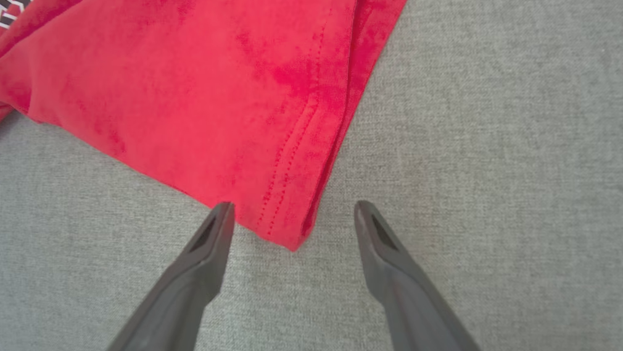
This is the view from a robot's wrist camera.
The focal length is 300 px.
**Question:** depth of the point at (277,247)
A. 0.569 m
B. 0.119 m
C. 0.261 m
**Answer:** B

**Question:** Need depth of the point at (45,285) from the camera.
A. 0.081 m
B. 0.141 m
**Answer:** B

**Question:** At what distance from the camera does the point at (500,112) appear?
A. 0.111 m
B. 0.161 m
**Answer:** A

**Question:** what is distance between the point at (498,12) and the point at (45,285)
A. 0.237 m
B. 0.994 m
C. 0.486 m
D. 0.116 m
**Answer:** A

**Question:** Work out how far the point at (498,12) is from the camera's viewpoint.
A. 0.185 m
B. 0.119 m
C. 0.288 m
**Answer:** B

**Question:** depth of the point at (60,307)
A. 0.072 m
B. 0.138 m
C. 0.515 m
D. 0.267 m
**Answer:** B

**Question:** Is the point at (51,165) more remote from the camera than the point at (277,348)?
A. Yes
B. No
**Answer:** A

